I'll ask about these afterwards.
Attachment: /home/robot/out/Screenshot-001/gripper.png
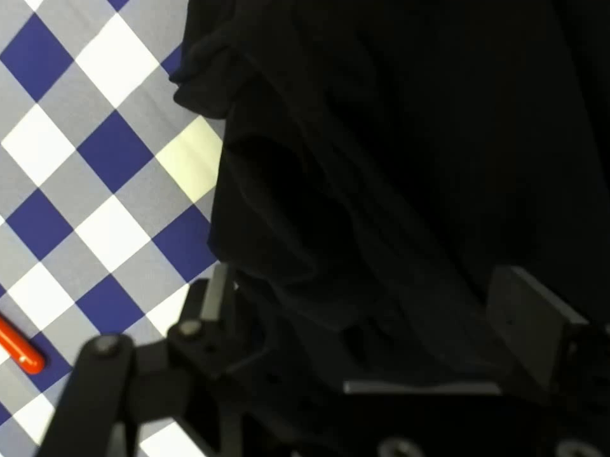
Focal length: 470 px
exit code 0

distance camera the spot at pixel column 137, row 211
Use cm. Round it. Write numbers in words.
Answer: Thirty-two centimetres
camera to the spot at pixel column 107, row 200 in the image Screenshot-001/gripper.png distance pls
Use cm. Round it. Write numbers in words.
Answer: Thirty-two centimetres
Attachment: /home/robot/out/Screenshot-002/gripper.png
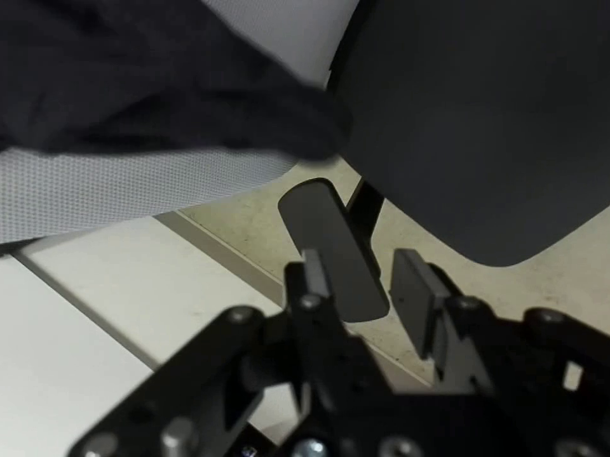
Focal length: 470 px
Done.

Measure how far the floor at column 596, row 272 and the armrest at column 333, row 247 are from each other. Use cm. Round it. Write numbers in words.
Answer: Eighty-six centimetres
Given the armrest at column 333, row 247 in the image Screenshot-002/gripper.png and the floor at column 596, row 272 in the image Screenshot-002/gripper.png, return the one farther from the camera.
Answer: The floor
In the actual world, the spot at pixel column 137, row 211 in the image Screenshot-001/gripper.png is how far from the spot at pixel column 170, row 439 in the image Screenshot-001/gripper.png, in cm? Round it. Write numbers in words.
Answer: Eighteen centimetres
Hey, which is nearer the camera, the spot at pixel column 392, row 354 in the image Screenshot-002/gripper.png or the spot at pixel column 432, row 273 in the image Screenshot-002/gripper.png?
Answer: The spot at pixel column 432, row 273 in the image Screenshot-002/gripper.png
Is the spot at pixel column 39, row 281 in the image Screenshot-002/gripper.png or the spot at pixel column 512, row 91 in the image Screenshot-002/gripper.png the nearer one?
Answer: The spot at pixel column 512, row 91 in the image Screenshot-002/gripper.png
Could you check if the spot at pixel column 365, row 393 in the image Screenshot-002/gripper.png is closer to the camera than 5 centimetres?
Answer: No
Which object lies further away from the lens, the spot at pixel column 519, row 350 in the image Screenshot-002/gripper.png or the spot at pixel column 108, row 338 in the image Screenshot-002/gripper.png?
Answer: The spot at pixel column 108, row 338 in the image Screenshot-002/gripper.png
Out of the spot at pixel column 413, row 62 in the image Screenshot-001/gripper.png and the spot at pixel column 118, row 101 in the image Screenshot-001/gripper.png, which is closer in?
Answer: The spot at pixel column 413, row 62 in the image Screenshot-001/gripper.png
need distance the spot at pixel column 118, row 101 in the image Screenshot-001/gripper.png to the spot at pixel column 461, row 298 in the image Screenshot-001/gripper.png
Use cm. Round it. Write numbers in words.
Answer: Twenty-four centimetres
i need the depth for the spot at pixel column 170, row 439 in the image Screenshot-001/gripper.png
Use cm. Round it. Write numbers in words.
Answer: Thirty-six centimetres
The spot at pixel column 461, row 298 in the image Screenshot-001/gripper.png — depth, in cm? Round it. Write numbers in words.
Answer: Twenty centimetres
